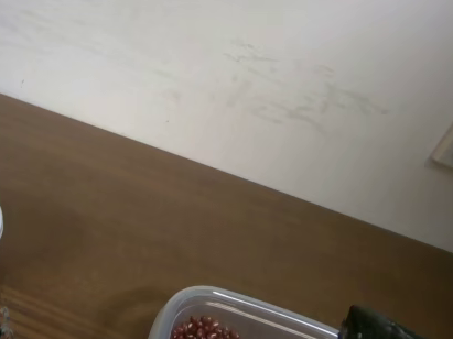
[request] Which way and how far, horizontally and vertically, to line the fingers up with the container at (273, 328)?
A: 71 mm to the right, 128 mm down
B: 71 mm to the right, 128 mm up
C: 71 mm to the left, 128 mm down
D: 71 mm to the left, 128 mm up
[reply] A: 71 mm to the right, 128 mm down
[request] What depth would a depth sensor at the camera report for the container at (273, 328)?
A: 464 mm
B: 257 mm
[reply] B: 257 mm
